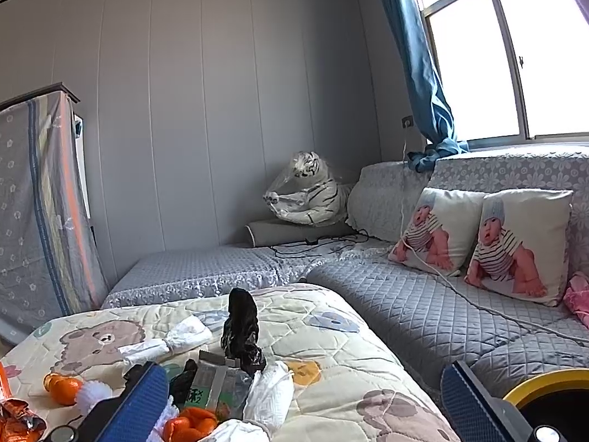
Would the plastic-wrapped toy tiger make it through a 0.4 m-wide passage?
No

